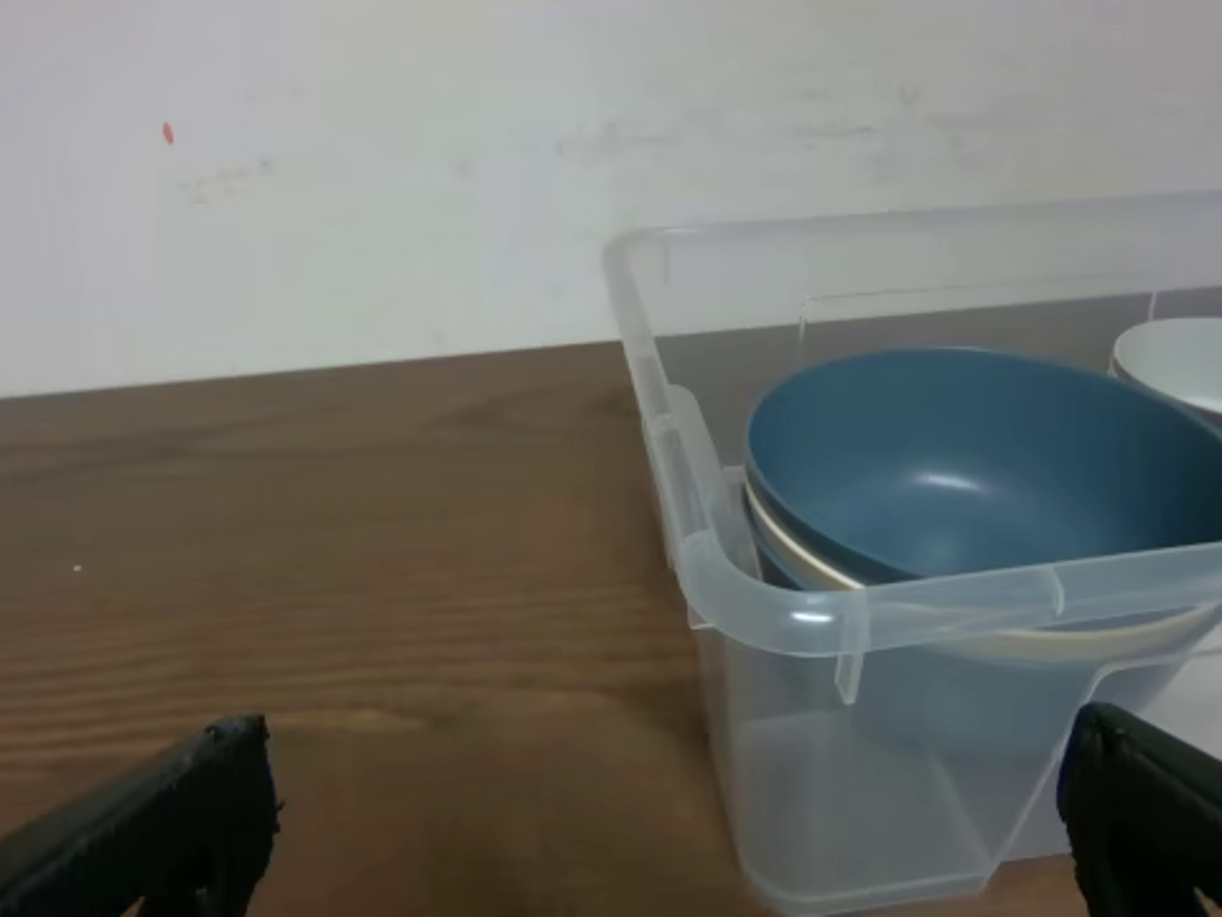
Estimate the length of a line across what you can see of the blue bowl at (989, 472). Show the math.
Physical span ~ 16.3 cm
Edge pixels: (752, 483), (1210, 429)
Apparent span = sqrt((1210 - 752)**2 + (483 - 429)**2) = 461 px
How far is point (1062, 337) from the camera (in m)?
0.441
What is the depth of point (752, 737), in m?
0.210
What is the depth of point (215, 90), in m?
0.512
